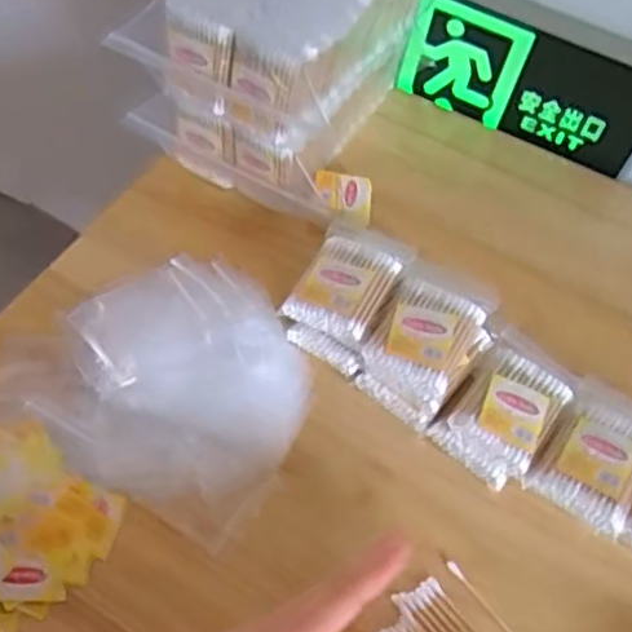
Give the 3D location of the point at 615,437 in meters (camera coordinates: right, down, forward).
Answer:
(0.186, 0.076, 0.487)

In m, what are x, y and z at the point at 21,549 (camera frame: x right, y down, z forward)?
(-0.174, 0.138, 0.438)

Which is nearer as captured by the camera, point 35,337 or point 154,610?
point 154,610

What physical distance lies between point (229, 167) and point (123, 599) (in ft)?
1.065

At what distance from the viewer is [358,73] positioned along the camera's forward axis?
595mm

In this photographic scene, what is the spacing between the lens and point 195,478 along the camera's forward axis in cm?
47.2

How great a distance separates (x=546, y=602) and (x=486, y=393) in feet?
0.425

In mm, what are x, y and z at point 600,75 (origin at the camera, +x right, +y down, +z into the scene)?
(223, -189, 628)

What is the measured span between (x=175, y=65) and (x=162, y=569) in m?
0.342

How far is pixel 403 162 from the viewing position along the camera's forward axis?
68.0 centimetres

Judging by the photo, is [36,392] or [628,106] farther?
[628,106]

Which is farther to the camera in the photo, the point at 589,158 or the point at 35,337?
the point at 589,158

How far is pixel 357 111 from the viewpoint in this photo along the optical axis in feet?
2.055

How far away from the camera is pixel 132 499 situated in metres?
0.466

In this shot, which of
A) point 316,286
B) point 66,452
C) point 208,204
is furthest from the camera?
point 208,204

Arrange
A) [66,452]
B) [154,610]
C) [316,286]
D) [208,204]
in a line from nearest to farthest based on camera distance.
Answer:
[154,610], [66,452], [316,286], [208,204]

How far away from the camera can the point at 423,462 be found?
50.9 cm

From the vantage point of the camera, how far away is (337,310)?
0.509m

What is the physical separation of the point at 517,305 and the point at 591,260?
0.078m

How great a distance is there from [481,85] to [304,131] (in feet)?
0.697

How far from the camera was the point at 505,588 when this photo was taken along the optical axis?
46.2 centimetres

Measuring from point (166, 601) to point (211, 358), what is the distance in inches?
6.14

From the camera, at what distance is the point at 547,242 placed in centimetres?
65.3
